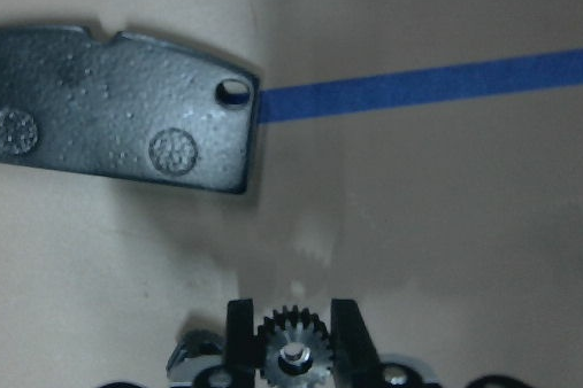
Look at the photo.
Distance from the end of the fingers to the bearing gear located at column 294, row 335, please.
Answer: 1.3 cm
